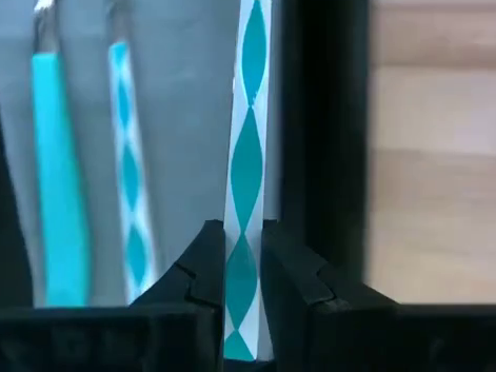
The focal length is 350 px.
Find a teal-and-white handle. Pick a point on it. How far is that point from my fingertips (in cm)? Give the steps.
Where the fingertips would meet: pixel (247, 240), depth ≈ 10.9 cm
Teal-and-white handle: pixel (135, 212), depth ≈ 14.9 cm
Ahead = object depth - fingertip depth = 14.9 - 10.9 = 4.0 cm
Right of the fingertips ≈ -4.5 cm
Down from the fingertips ≈ -0.5 cm
Straight-line distance = √(ahead² + right² + down²) = √(4.0² + (-4.5)² + (-0.5)²) = 6.0 cm
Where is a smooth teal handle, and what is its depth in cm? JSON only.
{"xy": [62, 202], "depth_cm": 15.0}
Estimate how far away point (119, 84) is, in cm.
13.7
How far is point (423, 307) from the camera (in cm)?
3.7
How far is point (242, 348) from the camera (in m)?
0.10
